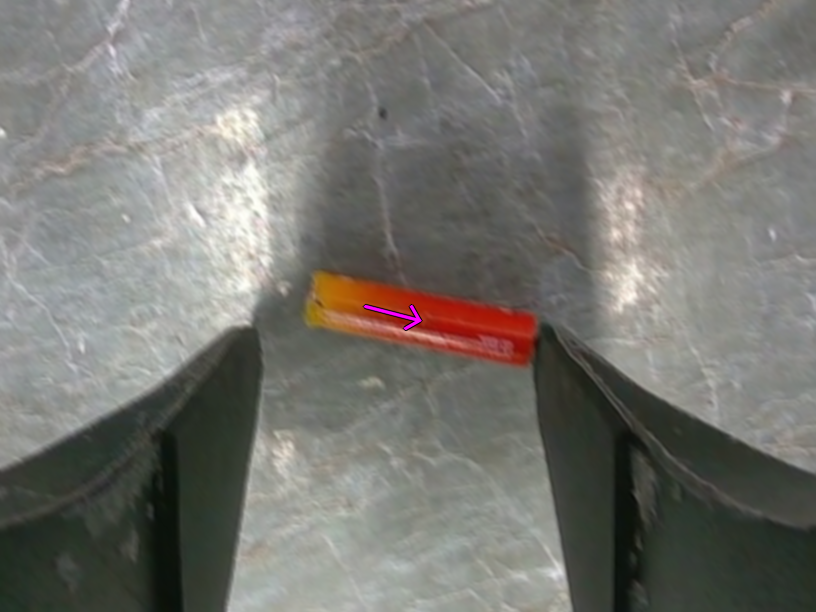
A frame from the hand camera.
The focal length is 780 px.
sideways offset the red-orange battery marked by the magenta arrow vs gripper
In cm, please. right 0.5 centimetres
